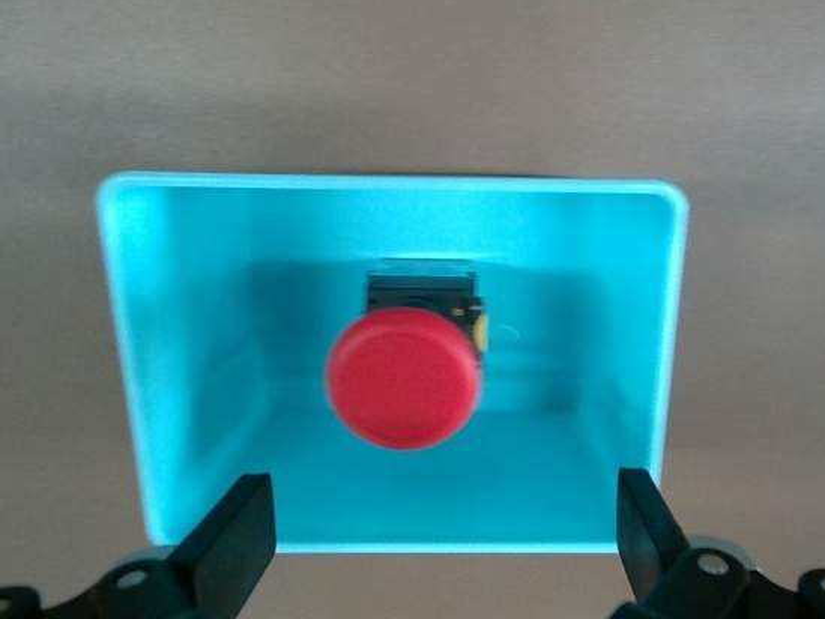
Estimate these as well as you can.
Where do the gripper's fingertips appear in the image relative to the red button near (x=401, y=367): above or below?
below

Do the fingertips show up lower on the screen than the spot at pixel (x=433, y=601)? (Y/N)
N

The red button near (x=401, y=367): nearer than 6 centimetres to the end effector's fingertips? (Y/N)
Y

